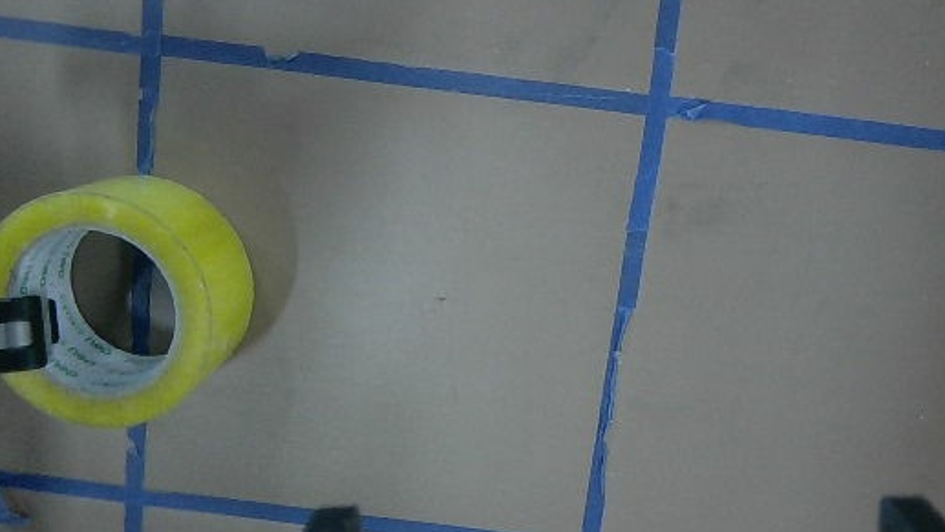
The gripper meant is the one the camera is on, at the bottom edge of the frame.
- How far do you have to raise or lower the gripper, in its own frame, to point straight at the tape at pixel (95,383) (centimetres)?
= 4.7 down
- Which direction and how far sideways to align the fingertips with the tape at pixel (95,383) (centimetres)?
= 23.2 left
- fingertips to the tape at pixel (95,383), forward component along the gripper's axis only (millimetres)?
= 239
